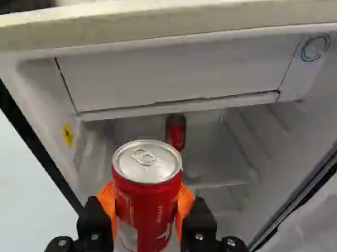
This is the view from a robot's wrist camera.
Question: how far away is the open white-lined fridge @ <182, 69> from the camera in this shot
I need it in cm. A rough figure will do.
Answer: about 28 centimeters

Question: how far away is the surface at <267, 144> from the camera in this shot
I need it in cm. A rough figure will do.
Answer: about 48 centimeters

Question: how far away is the surface at <214, 58> from the camera in this shot
I need it in cm. A rough figure will do.
Answer: about 28 centimeters

Question: how far away is the surface at <277, 196> from the camera in this shot
I need it in cm. A rough figure will do.
Answer: about 45 centimeters

Question: how far away is the surface at <68, 248> from the camera in this shot
I need it in cm. A rough figure will do.
Answer: about 10 centimeters

Question: how far away is the surface at <259, 163> from the camera in this shot
I need it in cm. A rough figure will do.
Answer: about 51 centimeters

